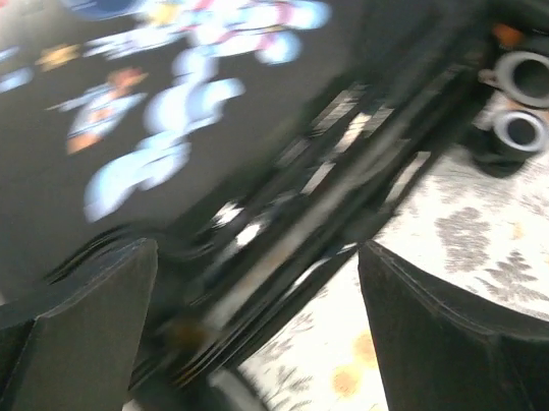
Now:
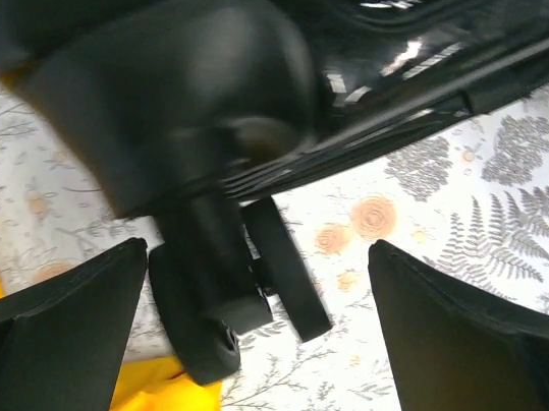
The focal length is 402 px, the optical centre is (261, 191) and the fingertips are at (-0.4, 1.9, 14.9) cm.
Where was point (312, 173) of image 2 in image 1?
[259, 334]
